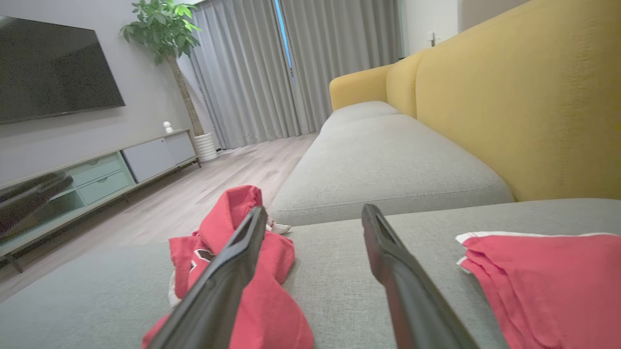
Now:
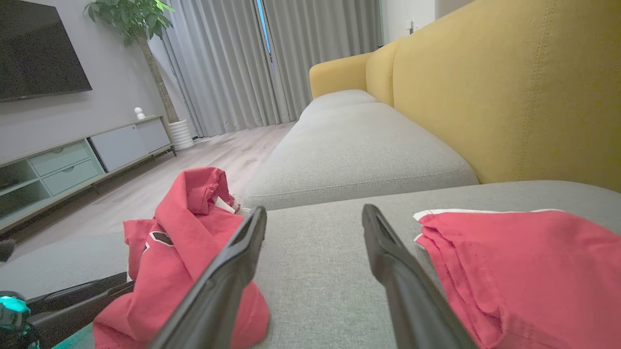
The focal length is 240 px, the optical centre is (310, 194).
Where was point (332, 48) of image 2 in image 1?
[352, 61]
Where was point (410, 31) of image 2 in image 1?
[432, 42]
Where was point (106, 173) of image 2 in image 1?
[136, 184]
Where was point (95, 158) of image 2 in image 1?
[127, 170]
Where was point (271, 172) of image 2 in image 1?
[298, 187]
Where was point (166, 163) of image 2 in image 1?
[191, 174]
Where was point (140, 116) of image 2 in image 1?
[169, 130]
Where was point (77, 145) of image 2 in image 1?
[111, 157]
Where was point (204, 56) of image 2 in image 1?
[228, 72]
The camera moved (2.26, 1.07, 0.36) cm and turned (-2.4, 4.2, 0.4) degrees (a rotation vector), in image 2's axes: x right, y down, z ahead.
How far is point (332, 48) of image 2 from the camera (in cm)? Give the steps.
In image 1: (352, 61)
Lens distortion: small
Corrected for the turn = (352, 61) rotated by (2.4, -4.2, -0.4) degrees = (334, 49)
Shift in x = 334 - 332 = 2 px, too small to triangulate
Estimated depth: about 308.8 cm
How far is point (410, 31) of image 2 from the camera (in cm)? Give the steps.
In image 1: (432, 42)
Lens distortion: small
Corrected for the turn = (432, 42) rotated by (2.4, -4.2, -0.4) degrees = (413, 32)
Shift in x = 413 - 410 = 3 px, too small to triangulate
Estimated depth: about 182.8 cm
